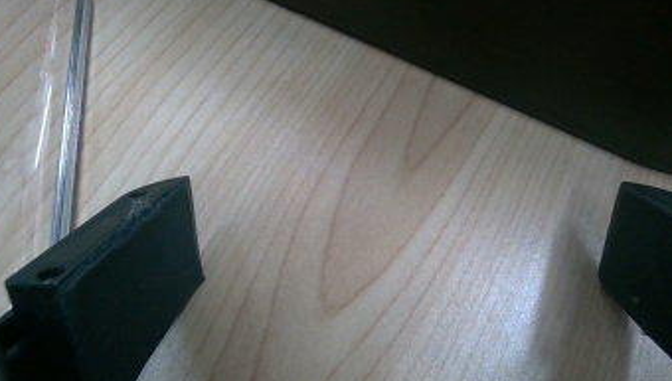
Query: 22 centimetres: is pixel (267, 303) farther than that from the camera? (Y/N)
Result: N
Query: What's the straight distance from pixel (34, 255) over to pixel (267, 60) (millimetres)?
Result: 74 millimetres
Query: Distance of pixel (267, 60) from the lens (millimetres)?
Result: 122 millimetres
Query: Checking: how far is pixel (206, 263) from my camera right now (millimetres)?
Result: 99 millimetres
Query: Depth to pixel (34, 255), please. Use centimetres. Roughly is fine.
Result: 10 centimetres
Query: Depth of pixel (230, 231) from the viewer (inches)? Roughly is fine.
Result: 4 inches
